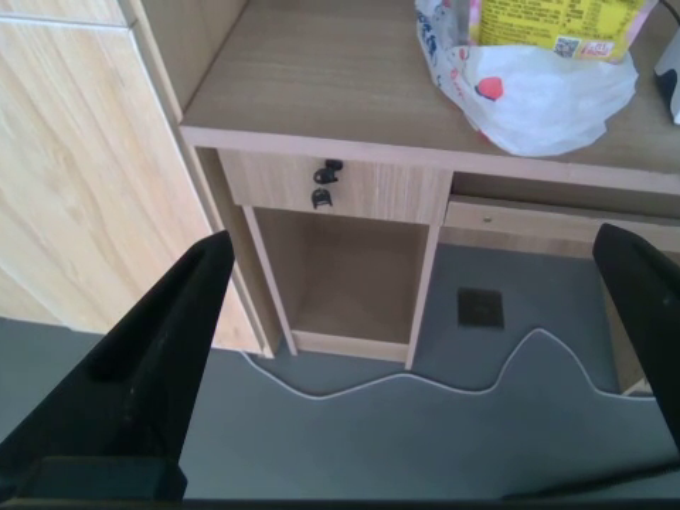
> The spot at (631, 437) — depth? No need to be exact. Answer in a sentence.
The spot at (631, 437) appears at a camera distance of 0.96 meters.
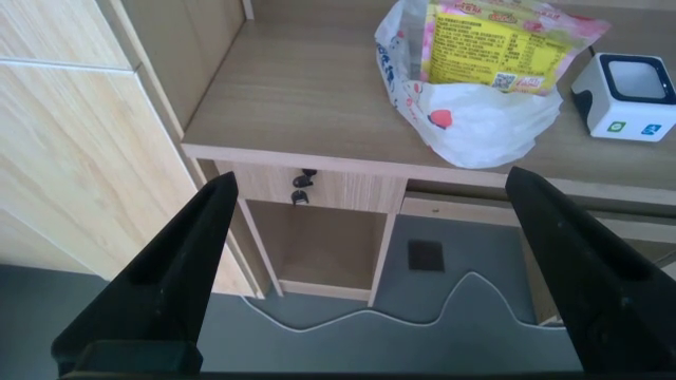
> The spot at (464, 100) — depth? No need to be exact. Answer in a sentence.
The spot at (464, 100) appears at a camera distance of 0.38 meters.
